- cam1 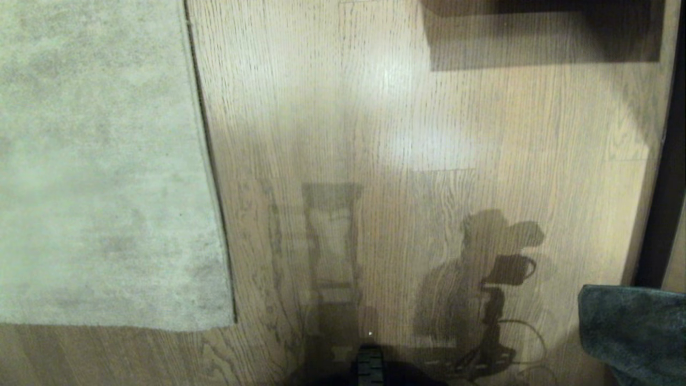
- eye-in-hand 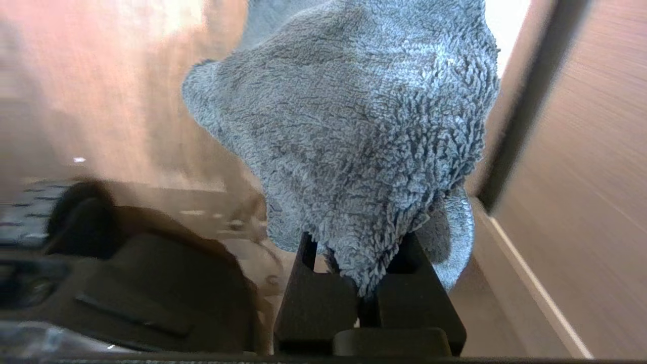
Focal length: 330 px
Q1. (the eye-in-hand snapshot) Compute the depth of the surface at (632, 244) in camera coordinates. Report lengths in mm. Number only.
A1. 264

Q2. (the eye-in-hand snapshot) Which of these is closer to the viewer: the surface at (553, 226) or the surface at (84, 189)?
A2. surface at (553, 226)

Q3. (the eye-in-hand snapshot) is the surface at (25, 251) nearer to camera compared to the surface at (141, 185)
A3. yes

